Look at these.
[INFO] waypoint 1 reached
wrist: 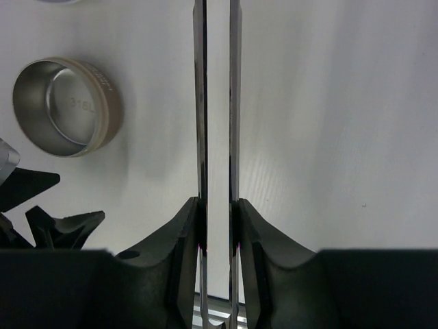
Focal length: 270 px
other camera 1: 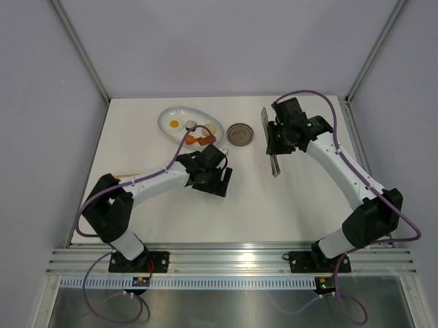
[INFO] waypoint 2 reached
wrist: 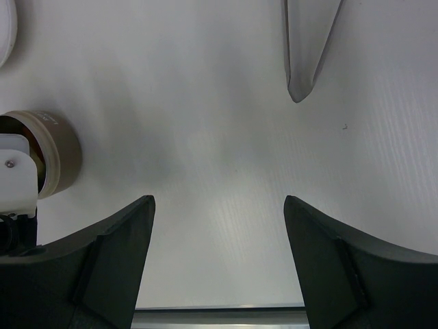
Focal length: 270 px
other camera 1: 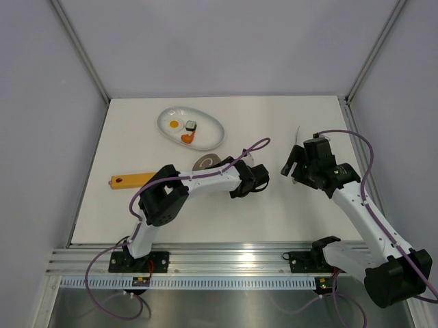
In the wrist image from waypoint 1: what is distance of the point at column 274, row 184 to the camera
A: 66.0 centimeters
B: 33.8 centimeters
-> B: 33.8 centimeters
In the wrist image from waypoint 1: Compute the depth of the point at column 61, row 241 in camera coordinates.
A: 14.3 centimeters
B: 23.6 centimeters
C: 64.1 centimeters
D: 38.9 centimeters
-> B: 23.6 centimeters
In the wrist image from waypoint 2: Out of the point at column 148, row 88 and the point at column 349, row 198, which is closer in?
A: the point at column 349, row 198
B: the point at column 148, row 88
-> A: the point at column 349, row 198
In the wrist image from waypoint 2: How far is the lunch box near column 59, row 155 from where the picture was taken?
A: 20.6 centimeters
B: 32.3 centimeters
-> B: 32.3 centimeters
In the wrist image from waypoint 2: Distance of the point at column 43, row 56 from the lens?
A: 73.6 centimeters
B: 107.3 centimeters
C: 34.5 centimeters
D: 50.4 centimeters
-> C: 34.5 centimeters
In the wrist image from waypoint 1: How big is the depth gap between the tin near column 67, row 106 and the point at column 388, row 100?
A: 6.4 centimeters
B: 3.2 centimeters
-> A: 6.4 centimeters
